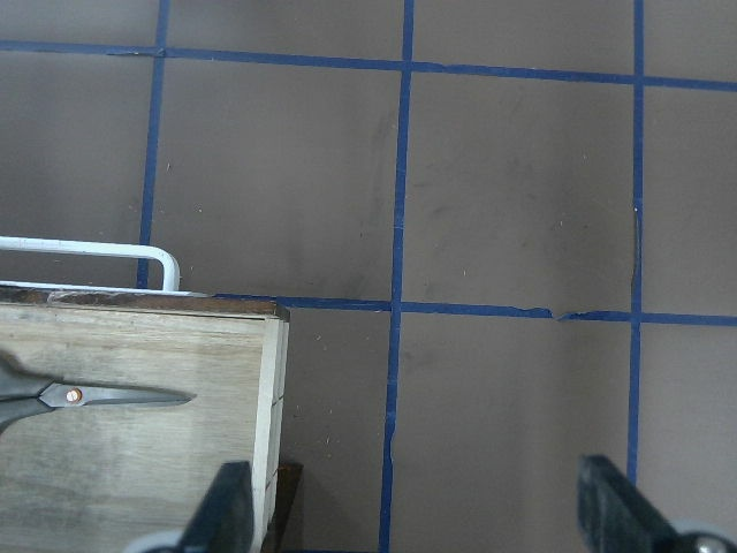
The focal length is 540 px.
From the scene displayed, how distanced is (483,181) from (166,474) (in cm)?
37.7

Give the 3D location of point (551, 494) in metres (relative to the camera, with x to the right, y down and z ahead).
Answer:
(0.174, 0.209, 0.514)

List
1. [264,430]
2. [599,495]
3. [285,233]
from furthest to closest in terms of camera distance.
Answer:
[285,233], [264,430], [599,495]

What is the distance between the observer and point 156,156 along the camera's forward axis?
1.695 feet

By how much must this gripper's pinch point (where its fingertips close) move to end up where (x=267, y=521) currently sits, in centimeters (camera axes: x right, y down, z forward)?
(-7.9, 10.2, 19.0)

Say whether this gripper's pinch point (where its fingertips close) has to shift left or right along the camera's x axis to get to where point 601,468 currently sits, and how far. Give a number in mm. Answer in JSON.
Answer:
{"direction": "right", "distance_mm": 46}

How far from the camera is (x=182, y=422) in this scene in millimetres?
384

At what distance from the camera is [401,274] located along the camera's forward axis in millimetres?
520

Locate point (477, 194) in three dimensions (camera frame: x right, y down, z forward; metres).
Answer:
(0.105, -0.083, 0.526)

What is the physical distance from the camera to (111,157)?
515 mm

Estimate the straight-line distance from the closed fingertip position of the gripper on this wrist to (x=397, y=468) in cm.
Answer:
37.1

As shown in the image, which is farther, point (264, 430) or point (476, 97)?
point (476, 97)

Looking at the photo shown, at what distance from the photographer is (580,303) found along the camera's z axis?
52.4cm

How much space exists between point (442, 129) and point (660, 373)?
1.055 feet

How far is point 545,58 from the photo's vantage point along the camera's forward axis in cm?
53.5

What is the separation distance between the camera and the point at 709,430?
0.523 m

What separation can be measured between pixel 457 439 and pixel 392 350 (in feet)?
0.347

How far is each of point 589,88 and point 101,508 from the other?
0.563m

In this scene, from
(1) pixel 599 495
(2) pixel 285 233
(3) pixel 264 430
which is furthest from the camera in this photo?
(2) pixel 285 233

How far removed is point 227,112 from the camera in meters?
0.521

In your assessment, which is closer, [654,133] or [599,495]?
[599,495]

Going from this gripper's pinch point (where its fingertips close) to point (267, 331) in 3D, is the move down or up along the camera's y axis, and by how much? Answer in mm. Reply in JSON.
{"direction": "up", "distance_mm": 23}

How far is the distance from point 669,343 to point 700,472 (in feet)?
0.424

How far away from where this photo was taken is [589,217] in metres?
0.529

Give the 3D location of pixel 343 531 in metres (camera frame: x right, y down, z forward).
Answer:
(-0.025, 0.240, 0.505)

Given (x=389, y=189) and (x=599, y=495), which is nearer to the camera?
(x=599, y=495)

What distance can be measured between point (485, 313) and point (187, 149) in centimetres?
33.1
